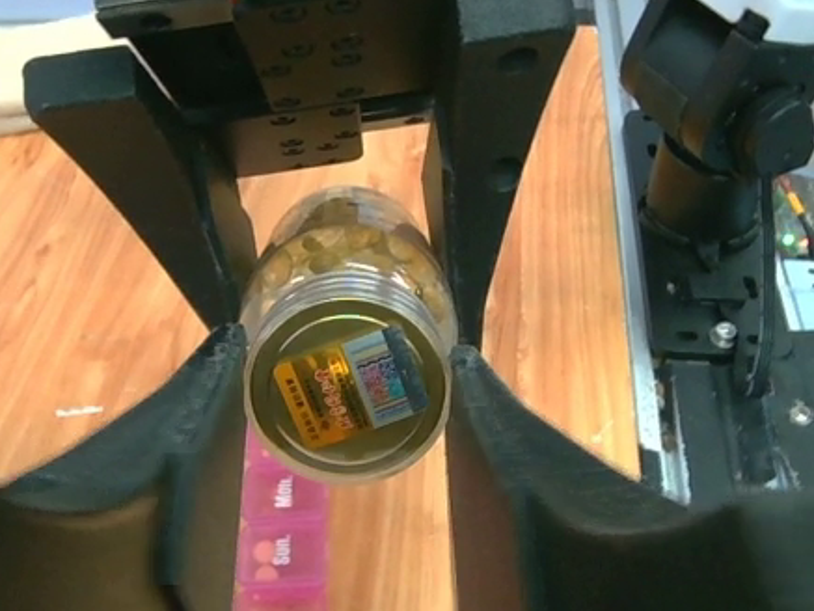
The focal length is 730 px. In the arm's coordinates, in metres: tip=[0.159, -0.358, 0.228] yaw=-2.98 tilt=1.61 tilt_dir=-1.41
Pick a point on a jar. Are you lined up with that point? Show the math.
Jar: pixel (347, 313)
Spot straight below the gripper: (352, 354)
Offset right in the picture ≈ 0.001 m
Offset up in the picture ≈ -0.003 m
Picture right, in the arm's axes = (cos(yaw), sin(yaw)) = (cos(-2.98), sin(-2.98)) = (-0.987, -0.161)
Picture up, in the arm's axes = (-sin(yaw), cos(yaw)) = (0.161, -0.987)
Move = offset right × picture right + offset up × picture up = 0.001 × (-0.987, -0.161) + (-0.003) × (0.161, -0.987) = (-0.001, 0.003) m
New position = tip + move = (0.159, -0.358) + (-0.001, 0.003) = (0.158, -0.355) m
Distance to move = √((-0.001)² + 0.003²) = 0.003 m
Lined up (within 0.02 m)? 0.003 < 0.02, so yes
